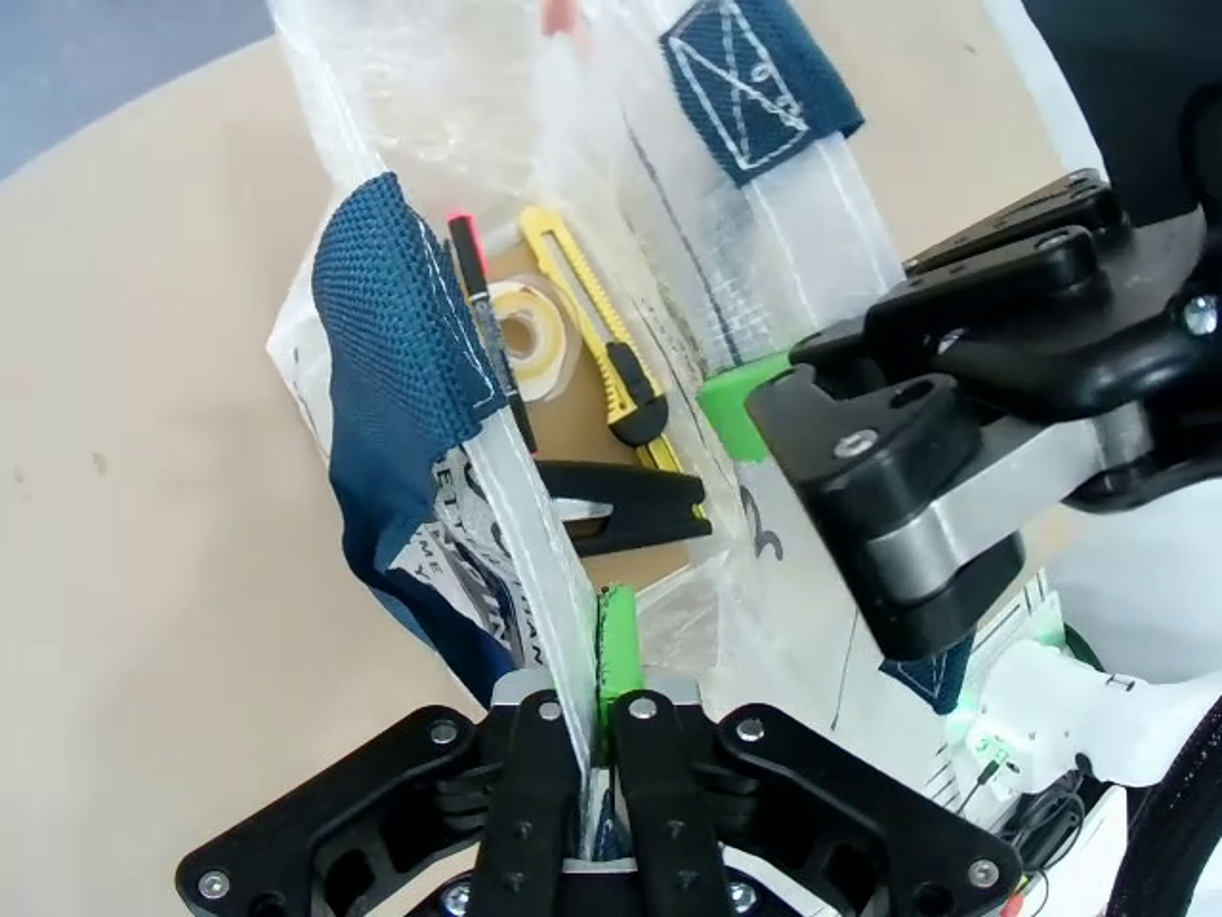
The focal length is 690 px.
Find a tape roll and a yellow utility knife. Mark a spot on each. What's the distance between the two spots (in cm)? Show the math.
Tape roll: at (537, 329), depth: about 36.6 cm
Yellow utility knife: at (638, 411), depth: about 38.0 cm
Offset in the image plane: about 7.0 cm
Depth offset = 38.0 - 36.6 = 1.4 cm
Straight-line distance = sqrt(offset in the image plane^2 + depth offset^2) = sqrt(7.0^2 + 1.4^2) = 7.1 cm
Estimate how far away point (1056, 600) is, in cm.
70.8
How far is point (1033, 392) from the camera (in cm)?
6.7
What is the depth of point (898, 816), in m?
0.083
